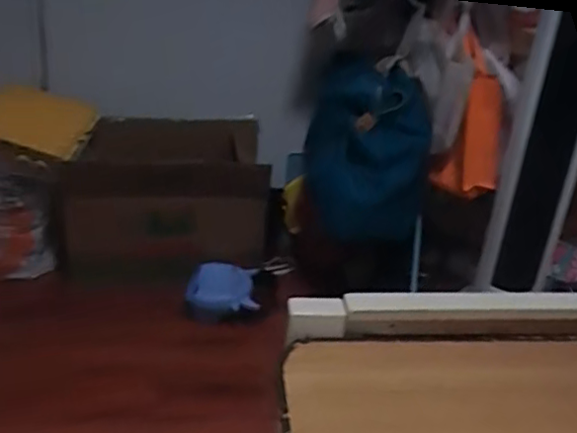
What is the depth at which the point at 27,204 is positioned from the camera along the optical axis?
1.709 metres

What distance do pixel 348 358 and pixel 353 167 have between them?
0.669 m

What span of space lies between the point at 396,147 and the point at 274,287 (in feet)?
1.909

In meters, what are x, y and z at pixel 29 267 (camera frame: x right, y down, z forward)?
(-0.794, 0.156, 1.828)

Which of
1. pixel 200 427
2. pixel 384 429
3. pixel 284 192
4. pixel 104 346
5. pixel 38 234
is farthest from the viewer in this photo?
pixel 284 192

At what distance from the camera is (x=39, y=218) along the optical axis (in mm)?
1765

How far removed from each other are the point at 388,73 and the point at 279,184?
63.4 cm

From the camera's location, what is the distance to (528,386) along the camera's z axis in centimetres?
102.7

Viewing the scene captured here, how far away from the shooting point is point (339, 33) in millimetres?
1558

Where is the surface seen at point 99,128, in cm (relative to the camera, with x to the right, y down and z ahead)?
(-51.8, -24.2, 163.3)

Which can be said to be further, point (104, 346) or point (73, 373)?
point (104, 346)

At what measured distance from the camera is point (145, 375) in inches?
57.01

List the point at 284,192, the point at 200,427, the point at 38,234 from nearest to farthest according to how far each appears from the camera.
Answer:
the point at 200,427 < the point at 38,234 < the point at 284,192

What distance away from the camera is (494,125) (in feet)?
5.085

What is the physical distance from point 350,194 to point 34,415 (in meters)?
0.934

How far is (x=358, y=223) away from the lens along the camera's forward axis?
5.242 ft

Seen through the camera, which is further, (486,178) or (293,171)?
(293,171)

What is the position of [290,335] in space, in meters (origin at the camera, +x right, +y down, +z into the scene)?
(0.004, 0.203, 1.018)

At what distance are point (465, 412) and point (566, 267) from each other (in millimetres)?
1147

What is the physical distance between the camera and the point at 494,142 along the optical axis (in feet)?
5.140

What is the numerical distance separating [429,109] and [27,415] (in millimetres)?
1218

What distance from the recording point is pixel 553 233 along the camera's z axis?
1.558 m

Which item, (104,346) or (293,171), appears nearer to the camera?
(104,346)
